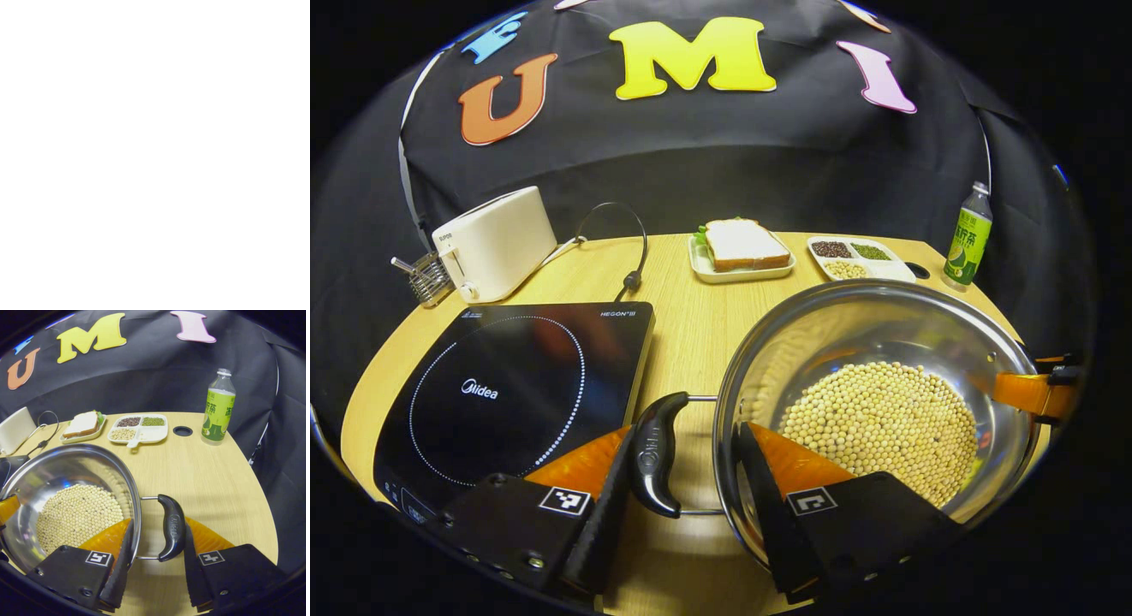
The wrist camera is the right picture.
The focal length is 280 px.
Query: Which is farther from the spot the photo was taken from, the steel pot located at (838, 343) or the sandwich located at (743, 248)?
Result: the sandwich
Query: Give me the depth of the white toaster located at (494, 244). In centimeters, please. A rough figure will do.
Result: 29 cm
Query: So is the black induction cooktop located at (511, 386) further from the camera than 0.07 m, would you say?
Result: yes
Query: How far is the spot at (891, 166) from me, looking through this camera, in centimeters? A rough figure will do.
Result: 47 cm
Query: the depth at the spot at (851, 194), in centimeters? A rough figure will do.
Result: 54 cm
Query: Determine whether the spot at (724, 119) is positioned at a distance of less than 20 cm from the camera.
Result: no
